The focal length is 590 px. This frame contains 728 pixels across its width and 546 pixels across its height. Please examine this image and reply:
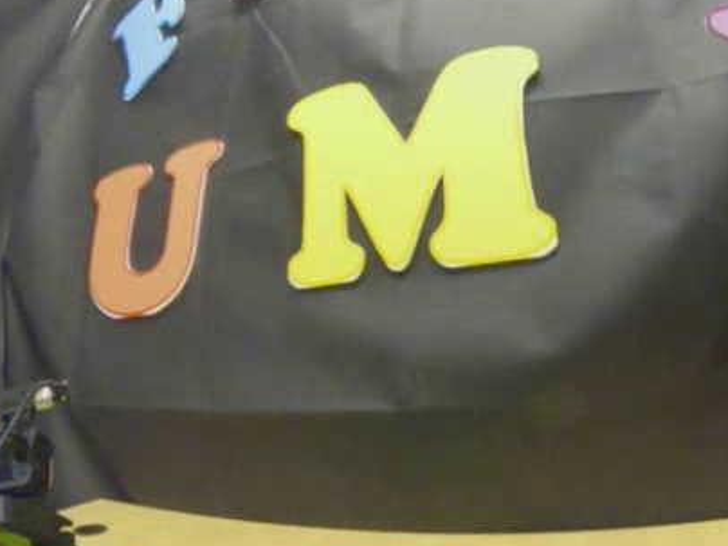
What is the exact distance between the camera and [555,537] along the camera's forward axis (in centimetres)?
55.5

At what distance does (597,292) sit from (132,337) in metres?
0.69

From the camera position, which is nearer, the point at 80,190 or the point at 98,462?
the point at 98,462

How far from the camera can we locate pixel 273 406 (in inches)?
28.15

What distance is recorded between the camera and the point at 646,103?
0.56m

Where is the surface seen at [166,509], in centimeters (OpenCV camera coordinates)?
(-34.2, 40.2, 82.4)

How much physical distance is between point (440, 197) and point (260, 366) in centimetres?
33.0

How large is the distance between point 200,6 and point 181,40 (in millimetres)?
91

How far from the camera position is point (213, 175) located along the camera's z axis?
34.46 inches

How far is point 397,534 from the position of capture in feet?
2.13

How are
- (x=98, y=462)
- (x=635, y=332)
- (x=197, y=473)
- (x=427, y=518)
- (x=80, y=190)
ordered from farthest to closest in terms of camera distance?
(x=80, y=190) → (x=98, y=462) → (x=197, y=473) → (x=427, y=518) → (x=635, y=332)

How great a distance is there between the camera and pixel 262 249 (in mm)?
785

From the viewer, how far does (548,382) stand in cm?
57.0

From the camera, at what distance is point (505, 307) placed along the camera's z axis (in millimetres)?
601

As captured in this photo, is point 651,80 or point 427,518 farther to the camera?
point 427,518

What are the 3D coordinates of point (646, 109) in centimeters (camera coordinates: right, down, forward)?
(29.5, -21.5, 56.1)

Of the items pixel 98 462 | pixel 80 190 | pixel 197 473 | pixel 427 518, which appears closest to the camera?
pixel 427 518

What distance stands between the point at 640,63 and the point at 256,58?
0.61m

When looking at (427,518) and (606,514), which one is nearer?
(606,514)

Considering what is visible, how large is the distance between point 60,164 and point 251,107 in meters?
0.54

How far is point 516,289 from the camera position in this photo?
1.970 ft

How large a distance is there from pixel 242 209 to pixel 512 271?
41.4 cm

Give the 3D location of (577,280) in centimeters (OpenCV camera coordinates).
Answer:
(21.8, 0.6, 56.6)
